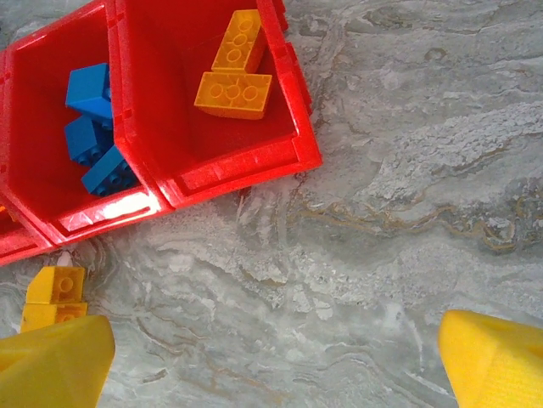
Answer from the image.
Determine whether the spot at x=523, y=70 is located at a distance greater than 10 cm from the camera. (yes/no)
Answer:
yes
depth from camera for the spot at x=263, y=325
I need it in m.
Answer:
0.247 m
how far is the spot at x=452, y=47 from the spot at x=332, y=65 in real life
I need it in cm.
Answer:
9.0 cm
